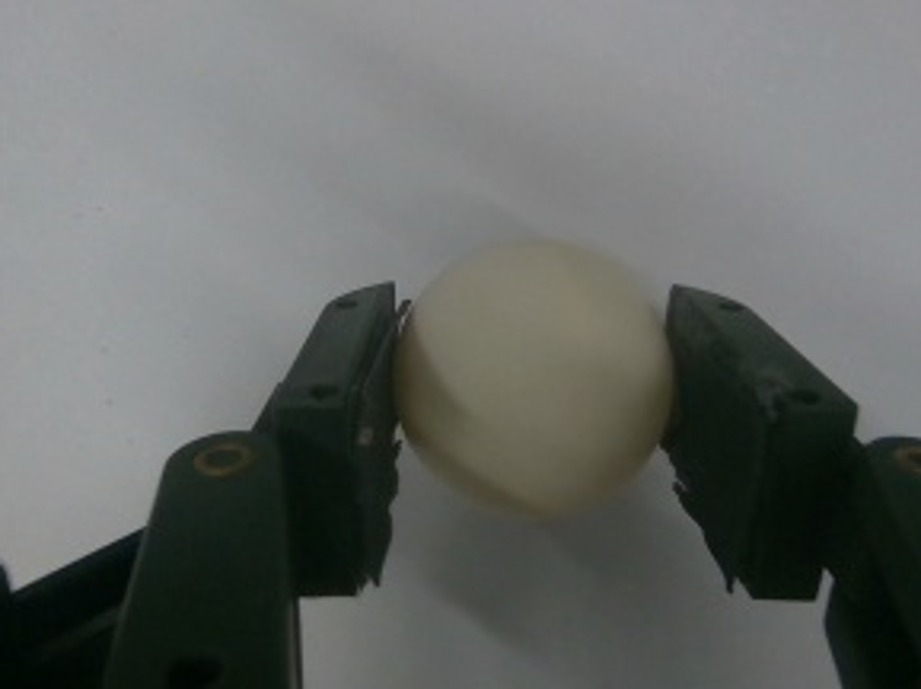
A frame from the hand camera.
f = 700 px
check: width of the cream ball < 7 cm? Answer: yes
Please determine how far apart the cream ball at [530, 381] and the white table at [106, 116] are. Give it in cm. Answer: 12 cm
